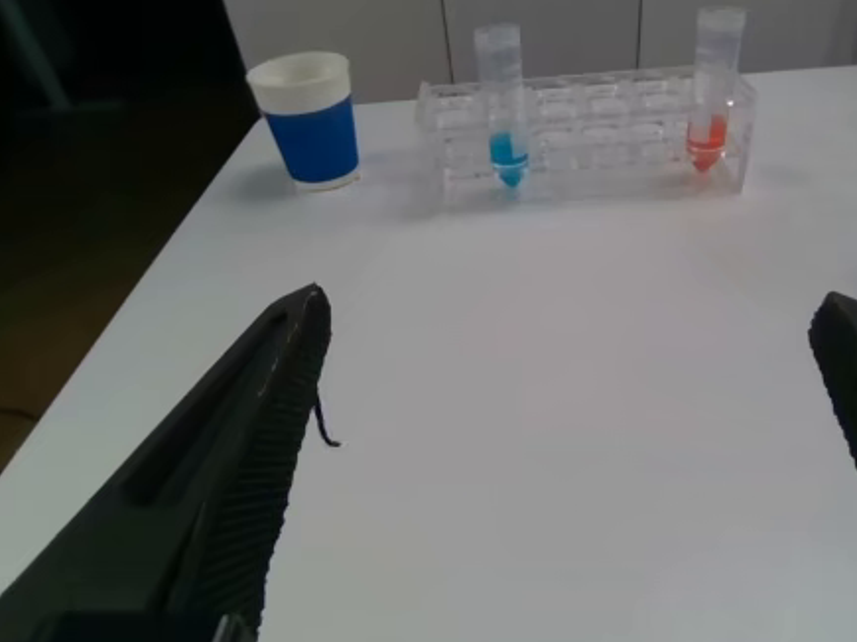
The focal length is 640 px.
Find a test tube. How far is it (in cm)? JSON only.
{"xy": [497, 38], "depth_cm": 43.7}
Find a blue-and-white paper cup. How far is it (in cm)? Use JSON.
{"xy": [300, 101], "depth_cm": 47.3}
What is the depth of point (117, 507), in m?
0.072
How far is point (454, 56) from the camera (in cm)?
131.8
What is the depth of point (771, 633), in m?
0.236
